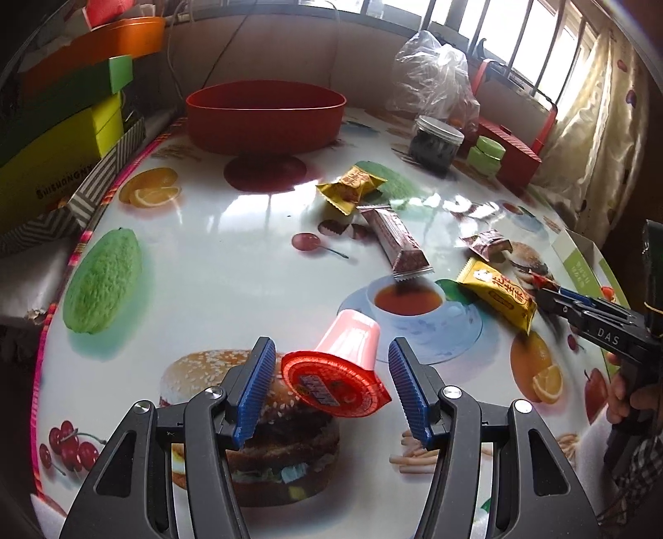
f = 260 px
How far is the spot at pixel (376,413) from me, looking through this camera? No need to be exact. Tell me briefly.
I'd estimate 12 cm.

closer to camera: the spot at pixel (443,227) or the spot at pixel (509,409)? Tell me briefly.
The spot at pixel (509,409) is the nearer one.

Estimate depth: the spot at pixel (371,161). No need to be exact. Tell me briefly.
28 cm from the camera.

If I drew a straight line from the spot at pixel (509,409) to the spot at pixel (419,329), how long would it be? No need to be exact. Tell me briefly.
Just about 9 cm.

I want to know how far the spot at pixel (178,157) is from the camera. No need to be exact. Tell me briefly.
Looks like 23 cm.

